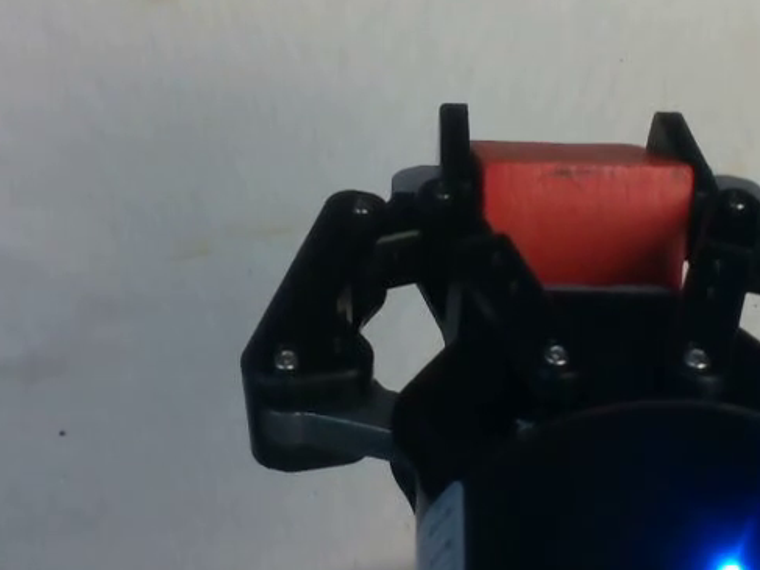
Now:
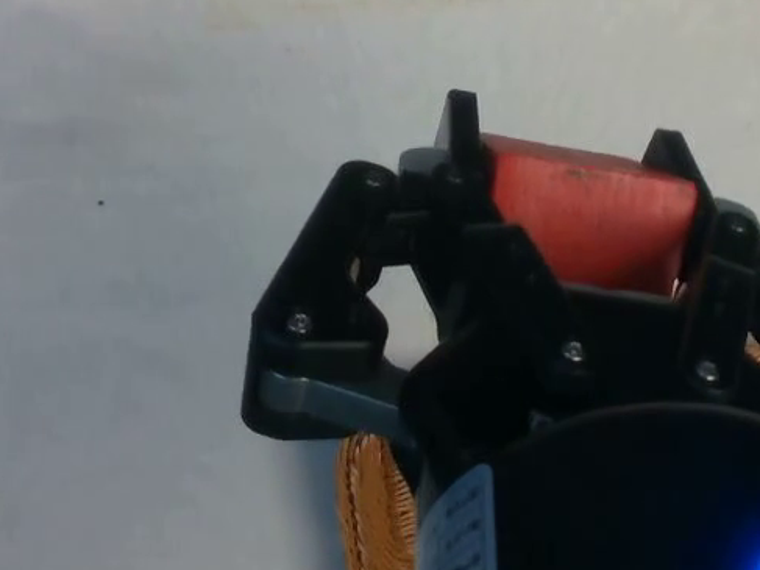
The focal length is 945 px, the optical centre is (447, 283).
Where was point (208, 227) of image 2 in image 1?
[172, 450]
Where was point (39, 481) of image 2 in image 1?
out of view
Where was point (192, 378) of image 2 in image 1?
out of view
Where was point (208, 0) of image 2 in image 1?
[168, 232]
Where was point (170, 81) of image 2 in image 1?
[132, 311]
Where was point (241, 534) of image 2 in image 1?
out of view
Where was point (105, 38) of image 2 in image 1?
[66, 274]
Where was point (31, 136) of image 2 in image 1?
out of view
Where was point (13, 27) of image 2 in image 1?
out of view
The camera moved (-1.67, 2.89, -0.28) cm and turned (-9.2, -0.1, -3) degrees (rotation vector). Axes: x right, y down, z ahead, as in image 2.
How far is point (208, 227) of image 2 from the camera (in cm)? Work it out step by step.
In image 1: (172, 450)
Lens distortion: small
With the camera's turn undone = (172, 450) rotated by (9.2, 0.1, 3) degrees = (173, 282)
Disparity in y = 282 − 227 = 55 px
Pixels from centre = 282 − 283 = -1 px
Depth = (focal length × move down − pixels from centre × move ahead) ÷ disparity = (945 × 2.89 − (-1) × (-0.28)) ÷ 55 = (2731.05 − 0.28) ÷ 55 = 2730.77 ÷ 55 = 49.7 cm
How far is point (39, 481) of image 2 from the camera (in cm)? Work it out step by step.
In image 1: out of view, so can't triangulate
Depth by eye ≈ 55.7 cm
